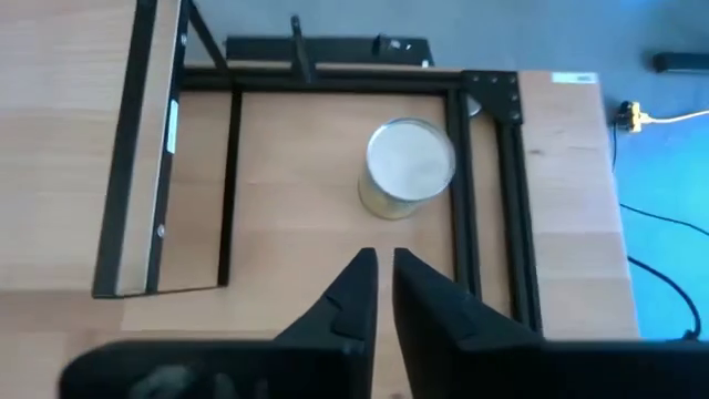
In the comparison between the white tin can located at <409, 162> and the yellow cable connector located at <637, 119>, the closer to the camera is the white tin can.
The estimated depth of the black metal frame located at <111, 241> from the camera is 19.1 centimeters.
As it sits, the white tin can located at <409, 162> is 9.4 centimeters tall.
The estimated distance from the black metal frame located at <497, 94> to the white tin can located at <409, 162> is 17.3 centimeters.
